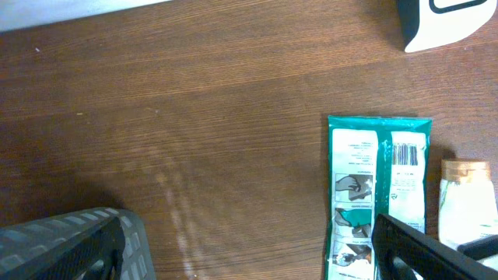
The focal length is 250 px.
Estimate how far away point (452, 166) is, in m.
0.332
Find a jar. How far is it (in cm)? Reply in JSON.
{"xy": [468, 202], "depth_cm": 31.4}
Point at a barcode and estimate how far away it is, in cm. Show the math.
Location: (405, 158)
Edges: (393, 154), (416, 154)
Size in pixels = 416 − 393 = 23 px
Real size ≈ 3.3 cm
Distance = focal length × real size / size in pixels = 250 × 3.3 / 23 = 35.9 cm
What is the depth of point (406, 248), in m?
0.077
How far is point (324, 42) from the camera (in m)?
0.374
